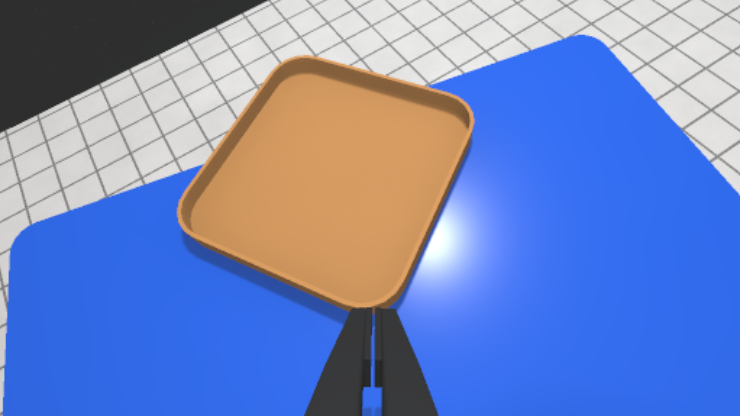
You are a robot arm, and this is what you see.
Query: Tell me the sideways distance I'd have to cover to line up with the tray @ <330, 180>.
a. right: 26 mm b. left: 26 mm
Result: b.
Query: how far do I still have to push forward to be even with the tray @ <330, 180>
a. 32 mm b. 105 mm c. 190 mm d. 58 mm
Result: b.
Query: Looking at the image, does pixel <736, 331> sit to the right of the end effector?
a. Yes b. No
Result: a.
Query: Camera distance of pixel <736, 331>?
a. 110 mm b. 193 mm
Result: b.
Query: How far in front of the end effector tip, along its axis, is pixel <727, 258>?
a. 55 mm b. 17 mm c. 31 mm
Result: a.
